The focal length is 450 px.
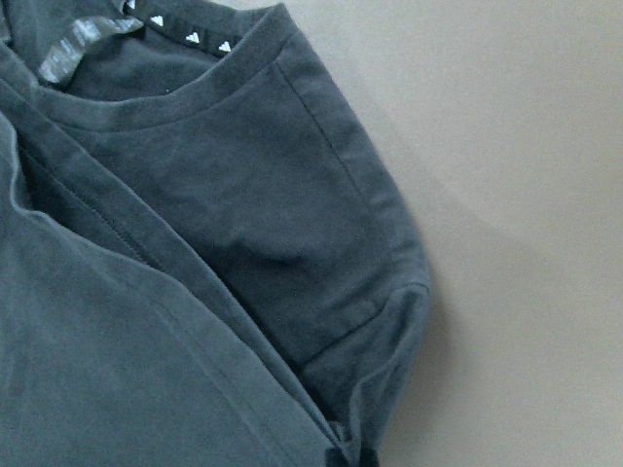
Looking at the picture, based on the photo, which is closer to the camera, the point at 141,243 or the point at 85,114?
the point at 141,243

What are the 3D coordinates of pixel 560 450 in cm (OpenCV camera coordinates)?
(9.8, 8.7, 17.7)

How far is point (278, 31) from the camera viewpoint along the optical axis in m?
0.22

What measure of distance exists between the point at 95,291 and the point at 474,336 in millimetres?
176

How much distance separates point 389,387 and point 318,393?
3.3 centimetres

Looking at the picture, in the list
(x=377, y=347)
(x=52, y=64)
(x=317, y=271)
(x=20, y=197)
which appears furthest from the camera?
(x=52, y=64)

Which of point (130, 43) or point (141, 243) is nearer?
point (141, 243)

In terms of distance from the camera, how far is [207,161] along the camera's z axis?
23.0 cm

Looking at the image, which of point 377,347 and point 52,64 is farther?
point 52,64

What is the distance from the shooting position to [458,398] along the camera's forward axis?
0.19m

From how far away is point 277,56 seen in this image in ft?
0.72

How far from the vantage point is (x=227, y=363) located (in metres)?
0.19

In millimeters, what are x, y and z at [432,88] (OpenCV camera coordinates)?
(53, -64, 200)

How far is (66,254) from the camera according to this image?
0.734 ft

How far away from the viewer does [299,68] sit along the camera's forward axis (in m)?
0.22

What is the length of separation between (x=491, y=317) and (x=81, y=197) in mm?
206

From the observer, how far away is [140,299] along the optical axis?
0.21 metres

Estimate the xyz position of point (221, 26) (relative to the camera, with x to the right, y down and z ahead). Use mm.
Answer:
(-47, -107, 234)

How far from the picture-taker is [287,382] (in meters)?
0.18

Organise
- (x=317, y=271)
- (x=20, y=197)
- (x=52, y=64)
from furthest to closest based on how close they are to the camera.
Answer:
(x=52, y=64), (x=20, y=197), (x=317, y=271)

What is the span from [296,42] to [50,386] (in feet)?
0.68

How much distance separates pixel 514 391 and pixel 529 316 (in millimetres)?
31

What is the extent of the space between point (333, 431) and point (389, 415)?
0.90 inches
